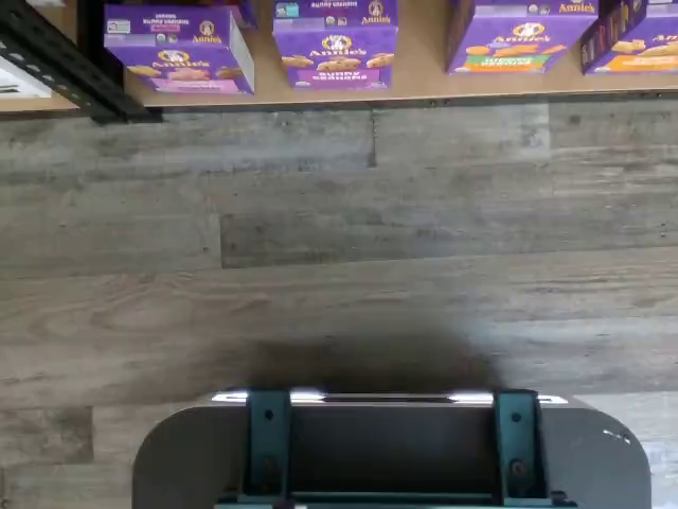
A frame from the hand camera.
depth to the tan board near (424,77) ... 90.5 cm
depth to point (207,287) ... 96.2 cm
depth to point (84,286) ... 96.6 cm
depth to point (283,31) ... 70.4 cm
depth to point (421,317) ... 95.0 cm
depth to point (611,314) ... 94.5 cm
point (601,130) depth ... 96.4 cm
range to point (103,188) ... 97.3 cm
